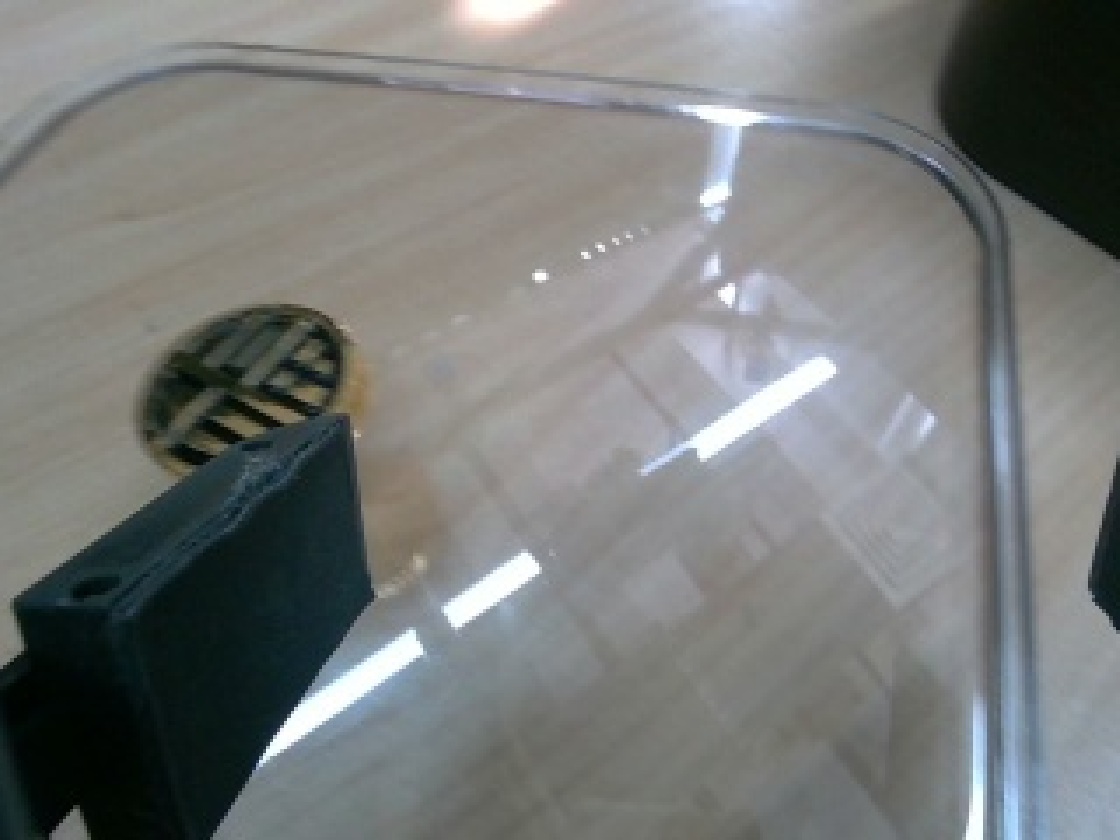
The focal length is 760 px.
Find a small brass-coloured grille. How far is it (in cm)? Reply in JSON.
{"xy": [246, 383], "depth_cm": 11.5}
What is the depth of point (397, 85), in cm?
21.0
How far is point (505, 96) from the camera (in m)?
0.207
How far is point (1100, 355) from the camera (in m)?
0.156
